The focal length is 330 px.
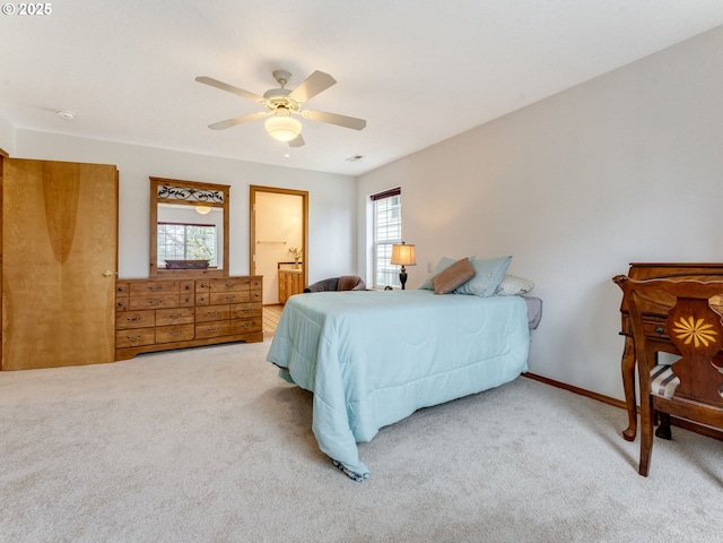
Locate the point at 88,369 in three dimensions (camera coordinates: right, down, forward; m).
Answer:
(-2.73, 0.98, 3.31)

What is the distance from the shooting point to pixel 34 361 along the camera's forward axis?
3.32 metres

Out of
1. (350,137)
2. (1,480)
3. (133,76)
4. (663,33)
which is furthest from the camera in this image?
(350,137)

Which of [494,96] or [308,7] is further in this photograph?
[494,96]

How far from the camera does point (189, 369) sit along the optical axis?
3.31 metres

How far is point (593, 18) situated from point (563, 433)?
2513 millimetres

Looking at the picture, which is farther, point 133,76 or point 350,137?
point 350,137

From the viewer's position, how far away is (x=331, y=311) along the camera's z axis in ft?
6.40

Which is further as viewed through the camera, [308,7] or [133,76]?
[133,76]

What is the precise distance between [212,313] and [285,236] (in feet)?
14.0

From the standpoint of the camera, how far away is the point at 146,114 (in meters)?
3.26

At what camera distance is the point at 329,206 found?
5.46 m

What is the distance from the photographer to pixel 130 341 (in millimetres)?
3678

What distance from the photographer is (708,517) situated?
4.57ft

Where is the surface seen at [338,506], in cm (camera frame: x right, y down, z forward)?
(-10, 103, 145)

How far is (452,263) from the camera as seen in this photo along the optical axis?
3.33 meters

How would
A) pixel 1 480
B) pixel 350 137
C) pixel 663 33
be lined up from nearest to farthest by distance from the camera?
pixel 1 480
pixel 663 33
pixel 350 137

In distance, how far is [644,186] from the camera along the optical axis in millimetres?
2342

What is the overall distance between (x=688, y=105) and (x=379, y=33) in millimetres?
2059

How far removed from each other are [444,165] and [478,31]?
1.98 meters

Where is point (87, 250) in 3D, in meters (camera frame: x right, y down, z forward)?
(-2.89, -0.22, 3.49)

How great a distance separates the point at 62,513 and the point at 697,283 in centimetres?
279

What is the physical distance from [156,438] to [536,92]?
3.83m
